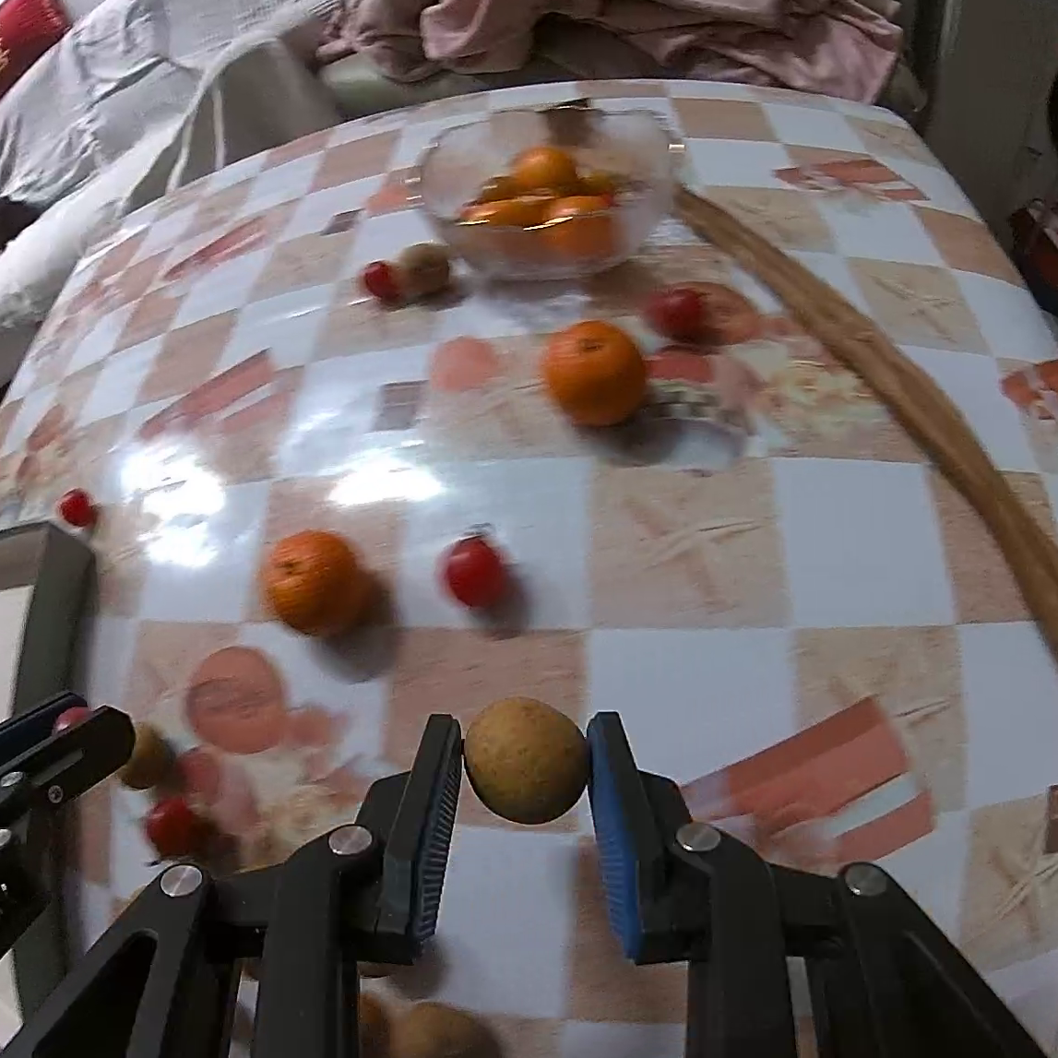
**Question:** With y measured upward from the image's bottom edge, is the y of the round tan-brown fruit located at x=526, y=773 greater than the y of the long curved wooden strip? Format: JSON
**Answer:** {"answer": "no"}

**Question:** In standard pixel coordinates, does the long curved wooden strip have a smaller x-coordinate than the round tan-brown fruit located at x=526, y=773? Format: JSON
**Answer:** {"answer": "no"}

**Question:** From the camera, which is not to the right of the other, the round tan-brown fruit located at x=526, y=773 or the long curved wooden strip? Format: JSON
**Answer:** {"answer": "the round tan-brown fruit"}

**Question:** Suppose a leash fixed at the camera lets a toy go as far as the round tan-brown fruit located at x=526, y=773 at most. Could the toy get to the long curved wooden strip? Format: JSON
**Answer:** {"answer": "no"}

**Question:** If the arm drove the camera straight at either of the round tan-brown fruit located at x=526, y=773 or the long curved wooden strip at the same speed, which would leave more time to stop before impact? Format: JSON
**Answer:** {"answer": "the long curved wooden strip"}

